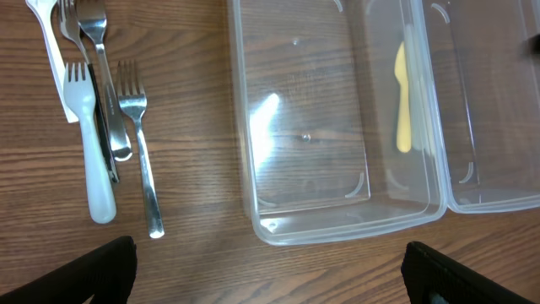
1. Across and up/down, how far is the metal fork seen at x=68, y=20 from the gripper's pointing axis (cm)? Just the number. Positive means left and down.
19.9, -7.2
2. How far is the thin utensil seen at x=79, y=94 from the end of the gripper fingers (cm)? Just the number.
25.9
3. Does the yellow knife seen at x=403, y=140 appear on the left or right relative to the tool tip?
right
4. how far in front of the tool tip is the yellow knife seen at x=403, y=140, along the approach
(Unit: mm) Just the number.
265
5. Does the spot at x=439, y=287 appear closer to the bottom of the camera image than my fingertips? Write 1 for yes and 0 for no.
1
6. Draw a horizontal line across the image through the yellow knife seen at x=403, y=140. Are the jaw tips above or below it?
below
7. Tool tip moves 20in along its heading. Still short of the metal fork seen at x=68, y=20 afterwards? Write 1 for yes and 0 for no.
0
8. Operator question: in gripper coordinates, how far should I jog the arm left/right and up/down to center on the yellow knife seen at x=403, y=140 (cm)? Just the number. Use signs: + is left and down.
-17.8, 7.4
